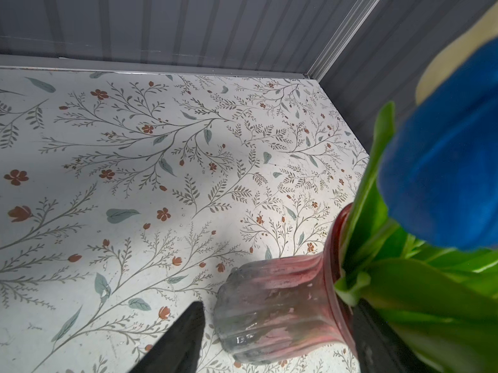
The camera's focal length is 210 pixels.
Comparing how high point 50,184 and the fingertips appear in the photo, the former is higher.
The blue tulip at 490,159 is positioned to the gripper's right.
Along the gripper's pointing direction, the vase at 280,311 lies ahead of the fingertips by 0.049 m.
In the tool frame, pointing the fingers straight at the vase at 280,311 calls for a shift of 0.003 m right and 0.070 m down.
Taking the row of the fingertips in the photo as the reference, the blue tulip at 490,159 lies above it.
